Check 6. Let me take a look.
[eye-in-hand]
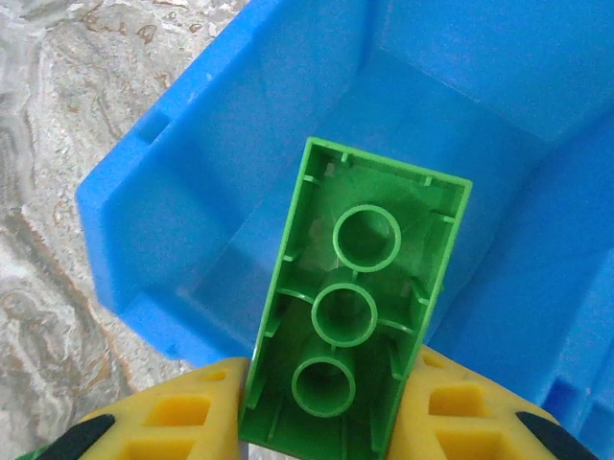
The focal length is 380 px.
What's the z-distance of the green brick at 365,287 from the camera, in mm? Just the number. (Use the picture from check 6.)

74

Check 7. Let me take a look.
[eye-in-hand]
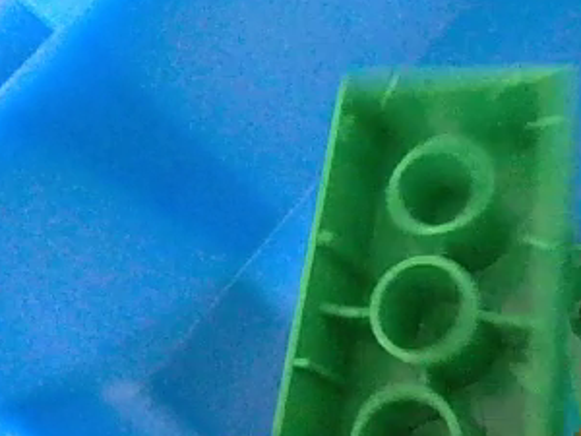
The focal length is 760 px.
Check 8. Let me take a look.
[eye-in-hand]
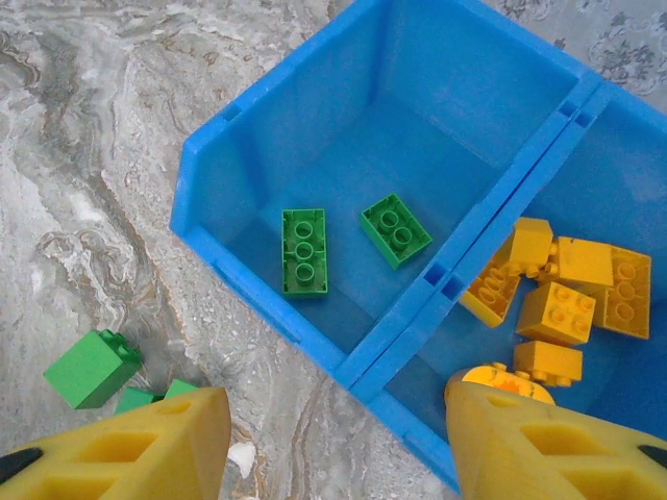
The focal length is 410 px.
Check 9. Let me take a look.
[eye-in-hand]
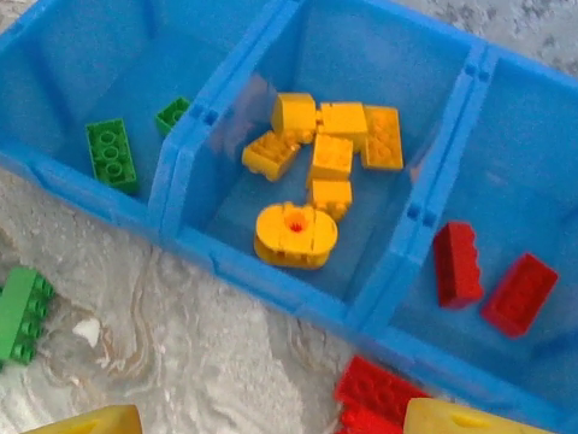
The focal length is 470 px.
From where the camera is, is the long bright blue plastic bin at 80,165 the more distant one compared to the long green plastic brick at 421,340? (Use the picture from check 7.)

Yes

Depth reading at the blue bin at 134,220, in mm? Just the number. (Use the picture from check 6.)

131

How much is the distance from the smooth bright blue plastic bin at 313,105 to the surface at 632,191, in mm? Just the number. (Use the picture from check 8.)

228

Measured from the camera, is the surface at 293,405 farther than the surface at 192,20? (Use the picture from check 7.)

No

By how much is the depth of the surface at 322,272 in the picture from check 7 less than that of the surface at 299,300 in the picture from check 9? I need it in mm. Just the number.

223

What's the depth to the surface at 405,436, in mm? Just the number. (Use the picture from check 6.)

57

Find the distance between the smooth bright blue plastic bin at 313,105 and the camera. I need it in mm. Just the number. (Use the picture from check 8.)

288

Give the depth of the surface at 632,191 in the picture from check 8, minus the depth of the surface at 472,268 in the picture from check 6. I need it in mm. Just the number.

63

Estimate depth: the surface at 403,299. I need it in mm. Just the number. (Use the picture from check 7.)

91

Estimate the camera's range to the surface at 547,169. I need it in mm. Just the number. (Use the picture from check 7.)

89

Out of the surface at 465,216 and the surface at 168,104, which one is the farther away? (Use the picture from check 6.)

surface at 465,216

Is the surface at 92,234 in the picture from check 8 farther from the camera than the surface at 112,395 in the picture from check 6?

Yes

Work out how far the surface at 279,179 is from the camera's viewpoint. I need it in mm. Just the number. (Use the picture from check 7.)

181

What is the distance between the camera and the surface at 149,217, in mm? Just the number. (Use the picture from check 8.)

324

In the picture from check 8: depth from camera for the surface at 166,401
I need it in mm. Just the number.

82

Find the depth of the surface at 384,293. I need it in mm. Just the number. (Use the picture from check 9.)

292

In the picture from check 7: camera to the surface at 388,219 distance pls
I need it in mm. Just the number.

100

